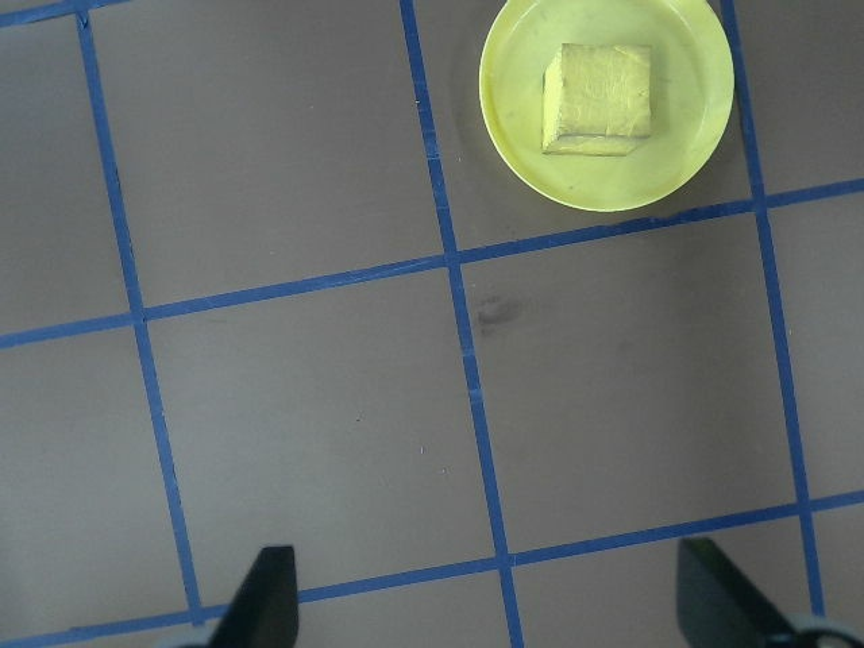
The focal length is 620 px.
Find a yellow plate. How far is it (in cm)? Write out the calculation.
Pixel: (528, 135)
Edges: (481, 105), (732, 105)
Size in the image = 732 − 481 = 251 px
Actual size ≈ 18.4 cm
Distance from the camera = focal length × actual size / size in the image = 620 × 18.4 / 251 = 45.5 cm
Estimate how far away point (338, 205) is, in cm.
47.5
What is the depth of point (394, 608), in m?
0.492
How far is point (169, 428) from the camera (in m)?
0.484
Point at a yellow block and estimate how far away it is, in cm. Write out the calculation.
Pixel: (598, 97)
Edges: (596, 156), (598, 46)
Size in the image = √((598 − 596)² + (156 − 46)²) = 110 px
Actual size ≈ 7.5 cm
Distance from the camera = focal length × actual size / size in the image = 620 × 7.5 / 110 = 42.3 cm
